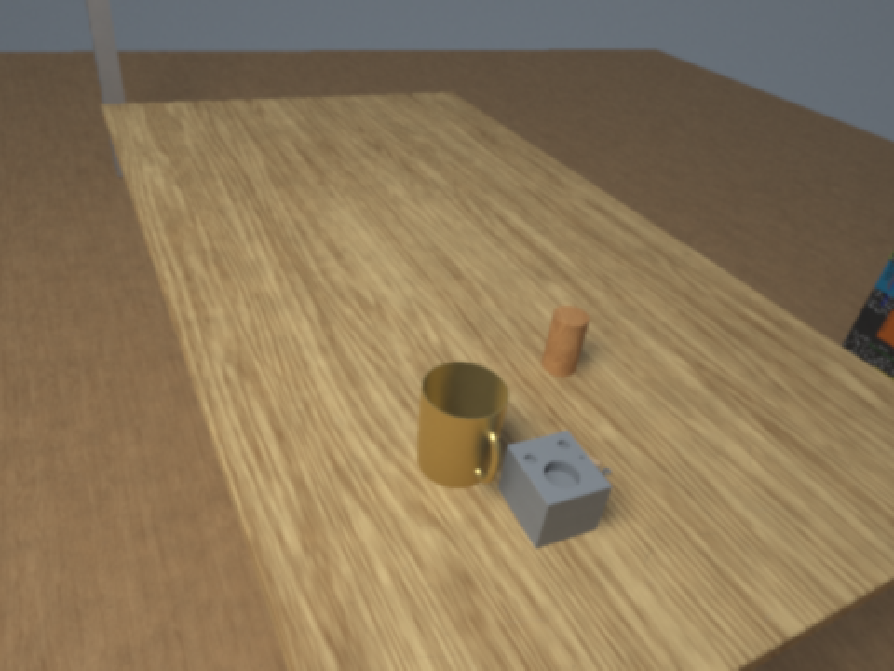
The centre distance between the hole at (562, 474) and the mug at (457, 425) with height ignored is 129 mm.
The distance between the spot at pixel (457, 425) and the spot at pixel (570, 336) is 276 mm.
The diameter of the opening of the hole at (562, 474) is 39 mm.
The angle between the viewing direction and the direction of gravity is 55°.
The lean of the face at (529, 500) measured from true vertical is 0°.
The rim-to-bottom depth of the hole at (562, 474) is 15 mm.
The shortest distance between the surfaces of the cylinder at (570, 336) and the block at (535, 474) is 186 mm.
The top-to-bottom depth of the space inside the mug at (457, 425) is 104 mm.
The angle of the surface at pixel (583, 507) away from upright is 0°.
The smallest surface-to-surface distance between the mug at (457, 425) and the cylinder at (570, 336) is 180 mm.
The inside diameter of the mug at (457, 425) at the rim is 93 mm.
